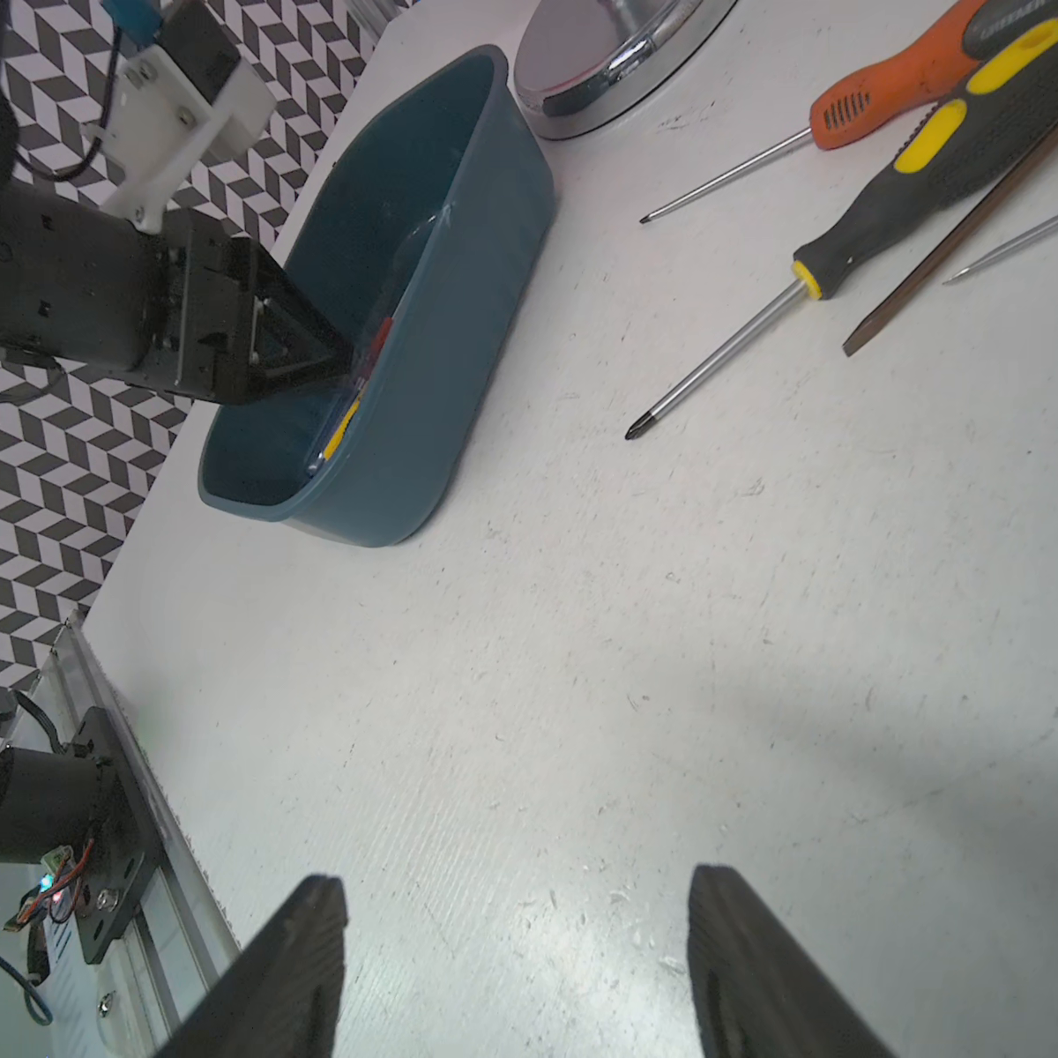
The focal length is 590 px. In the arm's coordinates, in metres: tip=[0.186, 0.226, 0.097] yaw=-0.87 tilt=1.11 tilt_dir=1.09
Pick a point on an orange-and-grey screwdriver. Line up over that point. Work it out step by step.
Orange-and-grey screwdriver: at (902, 82)
Where the gripper would land: (684, 899)
Error right in the picture ≈ 0.115 m
Error up in the picture ≈ 0.213 m
Picture right, in the arm's axes = (cos(yaw), sin(yaw)) = (cos(-0.87), sin(-0.87)) = (0.645, -0.764)
Picture up, in the arm's axes = (-sin(yaw), cos(yaw)) = (0.764, 0.645)
Move = error right * picture right + error up * picture up = 0.115 * (0.645, -0.764) + 0.213 * (0.764, 0.645) = (0.237, 0.050) m
Goal = tip + move = (0.186, 0.226) + (0.237, 0.050) = (0.423, 0.276) m
Length of the move = sqrt(0.237^2 + 0.050^2) = 0.242 m
Lined up to begin with (within 0.02 m)? 0.242 >= 0.02, so no
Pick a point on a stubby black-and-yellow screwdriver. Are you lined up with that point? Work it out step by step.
Stubby black-and-yellow screwdriver: at (1025, 85)
Where the gripper would land: (684, 899)
Error right in the picture ≈ 0.130 m
Error up in the picture ≈ 0.171 m
Picture right, in the arm's axes = (cos(yaw), sin(yaw)) = (cos(-0.87), sin(-0.87)) = (0.645, -0.764)
Picture up, in the arm's axes = (-sin(yaw), cos(yaw)) = (0.764, 0.645)
Move = error right * picture right + error up * picture up = 0.130 * (0.645, -0.764) + 0.171 * (0.764, 0.645) = (0.214, 0.011) m
Goal = tip + move = (0.186, 0.226) + (0.214, 0.011) = (0.400, 0.237) m
Length of the move = sqrt(0.214^2 + 0.011^2) = 0.214 m
Lined up (within 0.02 m)? 0.214 >= 0.02, so no
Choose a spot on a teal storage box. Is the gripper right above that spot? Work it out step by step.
Teal storage box: at (408, 192)
Where the gripper would land: (684, 899)
Error right in the picture ≈ -0.101 m
Error up in the picture ≈ 0.361 m
Picture right, in the arm's axes = (cos(yaw), sin(yaw)) = (cos(-0.87), sin(-0.87)) = (0.645, -0.764)
Picture up, in the arm's axes = (-sin(yaw), cos(yaw)) = (0.764, 0.645)
Move = error right * picture right + error up * picture up = -0.101 * (0.645, -0.764) + 0.361 * (0.764, 0.645) = (0.211, 0.310) m
Goal = tip + move = (0.186, 0.226) + (0.211, 0.310) = (0.397, 0.536) m
Length of the move = sqrt(0.211^2 + 0.310^2) = 0.375 m
Lined up (within 0.02 m)? 0.375 >= 0.02, so no
